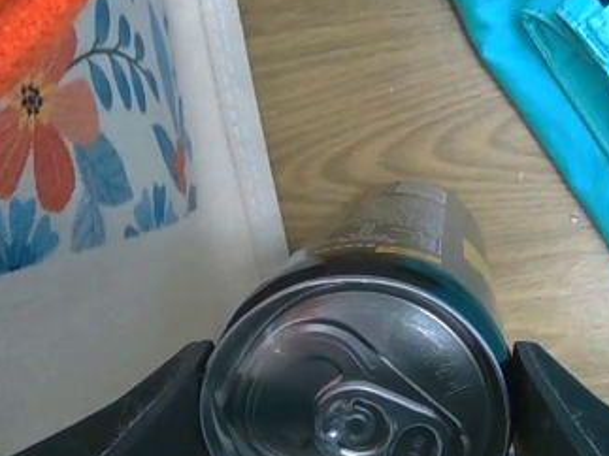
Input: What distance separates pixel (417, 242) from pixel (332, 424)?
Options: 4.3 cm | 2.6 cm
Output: 4.3 cm
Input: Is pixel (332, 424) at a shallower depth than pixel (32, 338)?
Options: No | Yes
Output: Yes
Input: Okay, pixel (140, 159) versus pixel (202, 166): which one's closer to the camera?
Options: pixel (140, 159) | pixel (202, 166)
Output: pixel (140, 159)
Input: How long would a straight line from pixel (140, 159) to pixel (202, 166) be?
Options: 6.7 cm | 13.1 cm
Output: 6.7 cm
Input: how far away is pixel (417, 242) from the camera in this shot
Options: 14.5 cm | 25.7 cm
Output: 14.5 cm
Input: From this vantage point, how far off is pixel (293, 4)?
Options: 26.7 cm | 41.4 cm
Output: 26.7 cm
